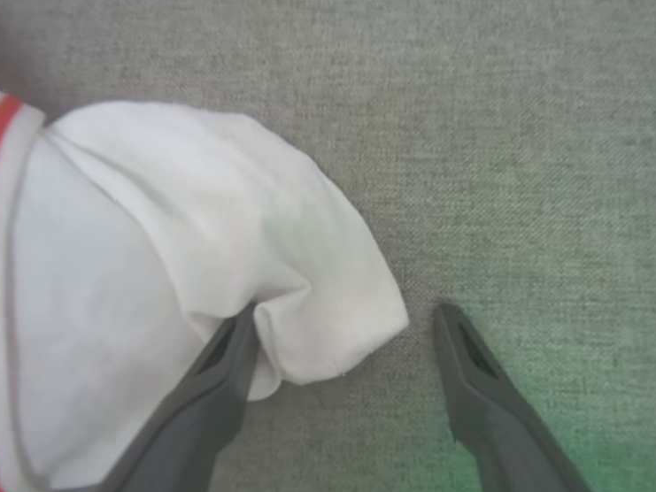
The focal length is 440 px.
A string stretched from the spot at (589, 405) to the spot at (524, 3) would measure 3.8 inches.
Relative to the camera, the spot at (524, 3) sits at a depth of 4.3 inches.
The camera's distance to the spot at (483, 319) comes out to 3.7 inches.
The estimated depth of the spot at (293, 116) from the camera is 4.3 inches.
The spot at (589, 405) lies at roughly 3.5 inches from the camera.
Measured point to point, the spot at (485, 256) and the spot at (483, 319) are 0.6 inches apart.
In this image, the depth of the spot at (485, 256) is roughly 3.8 inches.
